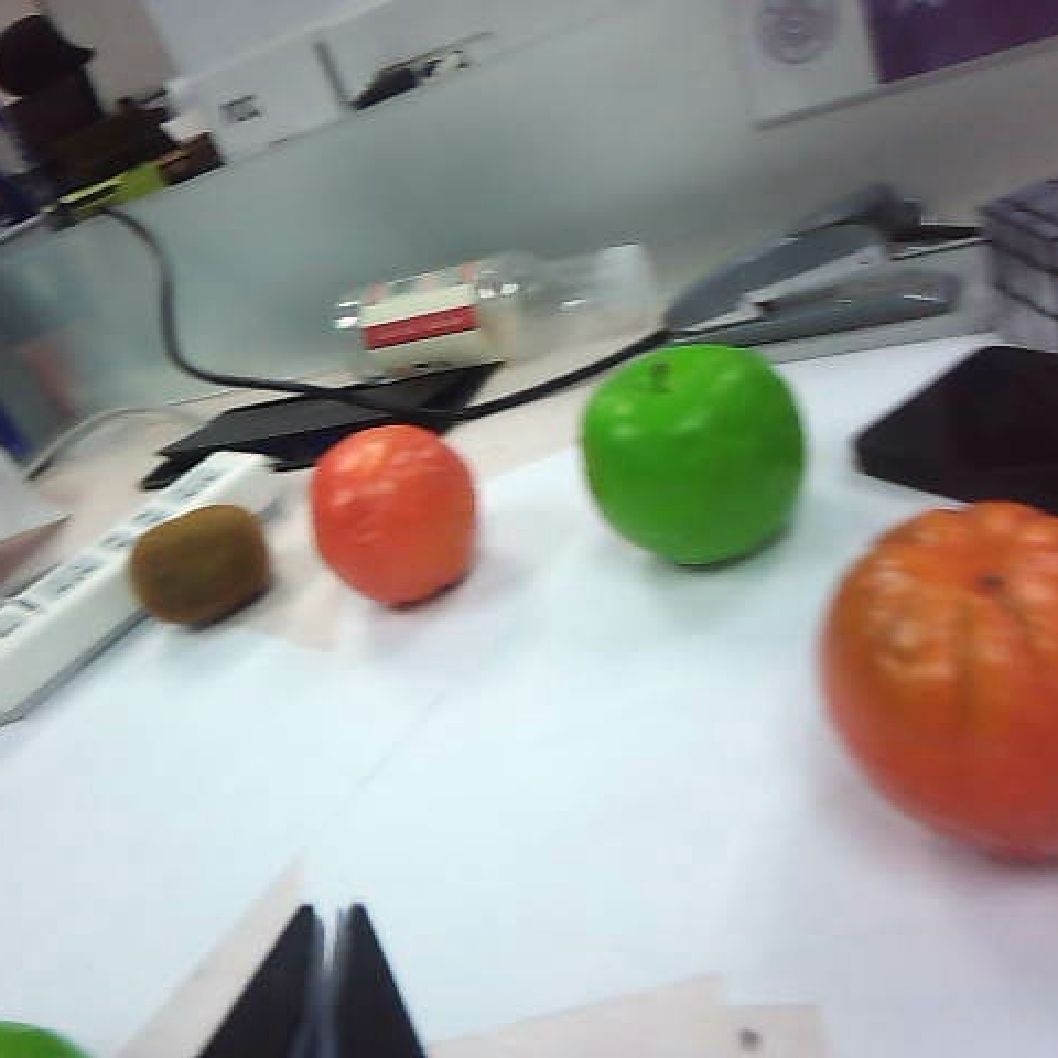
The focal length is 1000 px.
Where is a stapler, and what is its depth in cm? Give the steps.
Position in the image: (829, 276)
Edges: (810, 216), (830, 331)
Apparent span = sqrt((830 - 810)**2 + (331 - 216)**2) = 117 px
Real span ~ 5.4 cm
Distance = focal length * real span / apparent span = 1000 * 5.4 / 117 = 46.2 cm
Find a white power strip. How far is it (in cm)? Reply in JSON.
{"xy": [49, 629], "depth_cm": 50.7}
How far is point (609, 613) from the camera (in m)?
0.377
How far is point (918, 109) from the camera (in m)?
0.490
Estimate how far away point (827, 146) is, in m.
0.519
